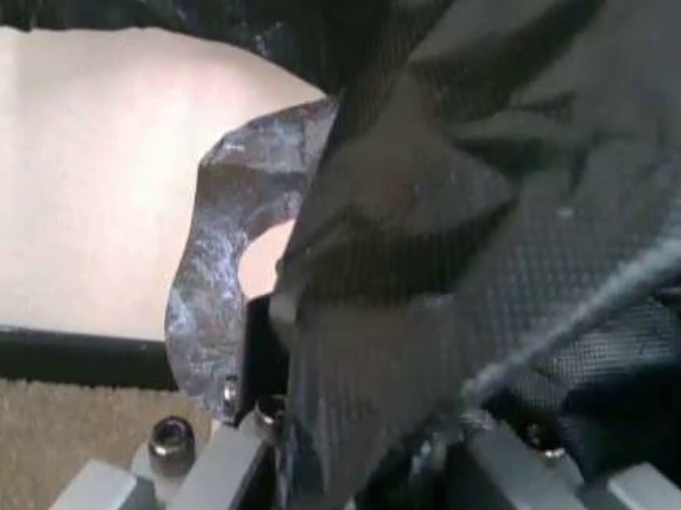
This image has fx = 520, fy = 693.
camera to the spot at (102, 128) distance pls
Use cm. About 36.2 centimetres.
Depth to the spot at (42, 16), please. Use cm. 25.0 centimetres or so.
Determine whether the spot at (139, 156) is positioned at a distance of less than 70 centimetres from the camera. Yep.
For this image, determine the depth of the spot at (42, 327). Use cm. 44.5 centimetres from the camera.
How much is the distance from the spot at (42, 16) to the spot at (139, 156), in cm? I get 13.9 centimetres.
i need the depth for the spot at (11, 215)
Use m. That's 0.374 metres.
